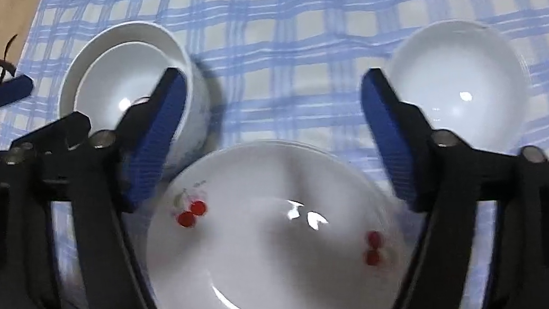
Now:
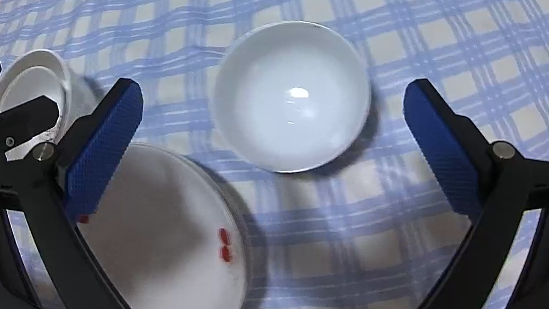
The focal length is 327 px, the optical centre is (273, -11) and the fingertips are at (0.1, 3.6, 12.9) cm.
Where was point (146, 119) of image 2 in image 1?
[276, 111]
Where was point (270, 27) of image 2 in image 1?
[443, 23]
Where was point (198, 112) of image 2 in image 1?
[344, 106]
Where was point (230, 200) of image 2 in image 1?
[382, 200]
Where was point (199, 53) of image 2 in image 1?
[344, 41]
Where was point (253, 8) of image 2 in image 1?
out of view
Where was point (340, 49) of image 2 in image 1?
[502, 53]
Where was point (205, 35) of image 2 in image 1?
[346, 22]
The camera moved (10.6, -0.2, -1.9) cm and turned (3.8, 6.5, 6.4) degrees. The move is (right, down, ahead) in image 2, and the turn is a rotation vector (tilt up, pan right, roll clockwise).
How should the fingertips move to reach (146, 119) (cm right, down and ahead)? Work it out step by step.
Same point in image 1: (276, 111)
Lens distortion: too large to triangulate
Depth ≈ 27.4 cm
Right of the camera ≈ -12.0 cm
Down from the camera ≈ 12.3 cm
Offset = (right, down, depth) - fingertips = (-12.0, 12.3, 27.4) - (0.1, 3.6, 12.9) = (-12.1, 8.7, 14.5) cm
Would the fingertips close on that exact spot? no
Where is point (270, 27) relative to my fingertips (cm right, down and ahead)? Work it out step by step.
Same point in image 1: (443, 23)
Lens distortion: too large to triangulate
Depth ≈ 24.9 cm
Right of the camera = (x - centre x) * depth / focal length = (270 - 273) * 24.9 / 327 = -0.2 cm
Down from the camera = (y - centre y) * depth / focal length = (27 - (-11)) * 24.9 / 327 = 2.9 cm
Offset = (right, down, depth) - fingertips = (-0.2, 2.9, 24.9) - (0.1, 3.6, 12.9) = (-0.3, -0.7, 12.0) cm
Would the fingertips close on that exact spot? no
